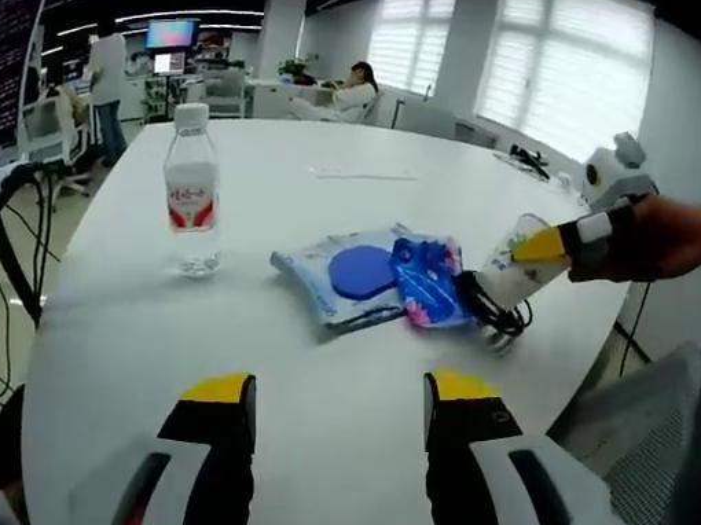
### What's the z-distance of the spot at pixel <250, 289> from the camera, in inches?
11.6 in.

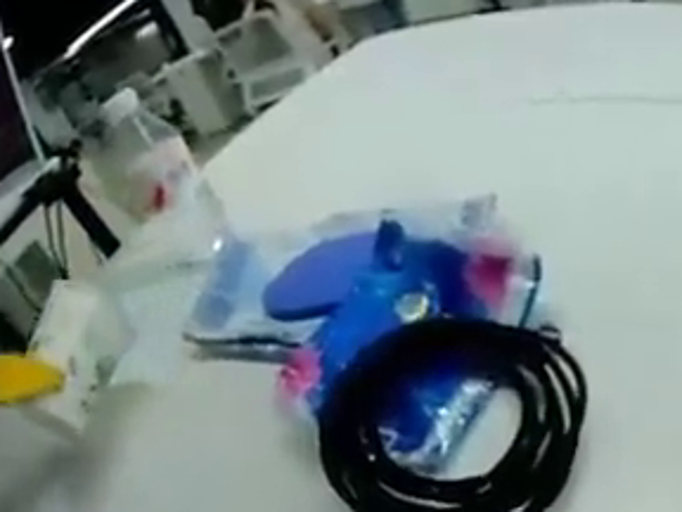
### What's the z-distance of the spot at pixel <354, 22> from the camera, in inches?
115.8 in.

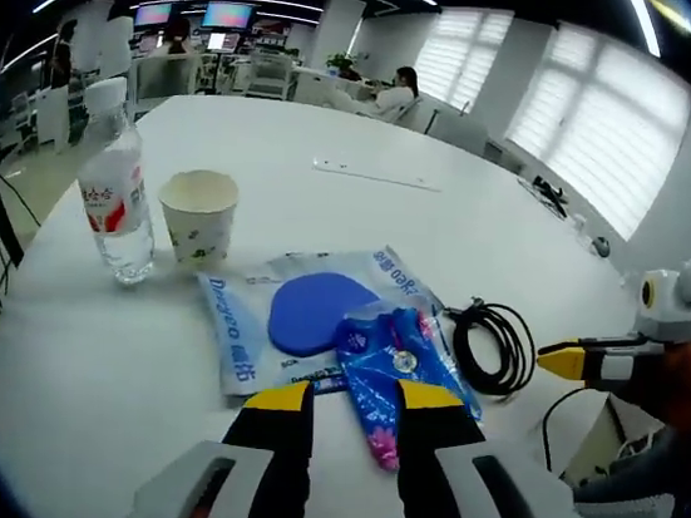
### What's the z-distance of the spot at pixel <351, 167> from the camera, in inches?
20.2 in.

